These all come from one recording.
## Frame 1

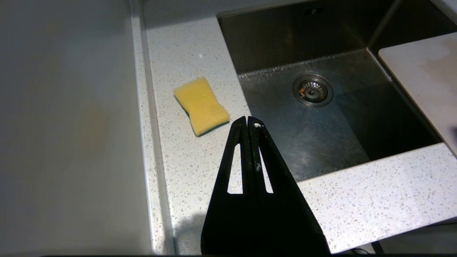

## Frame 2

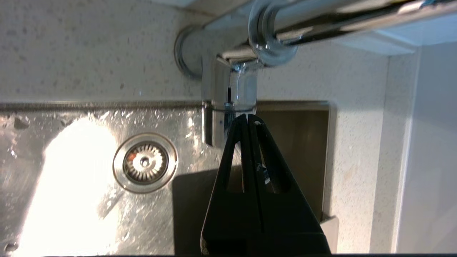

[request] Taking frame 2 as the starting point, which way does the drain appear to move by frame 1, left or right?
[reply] Right
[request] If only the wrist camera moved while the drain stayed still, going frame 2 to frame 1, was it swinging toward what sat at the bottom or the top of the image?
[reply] The bottom
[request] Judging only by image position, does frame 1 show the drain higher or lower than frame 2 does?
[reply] Higher
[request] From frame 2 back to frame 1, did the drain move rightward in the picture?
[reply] Yes
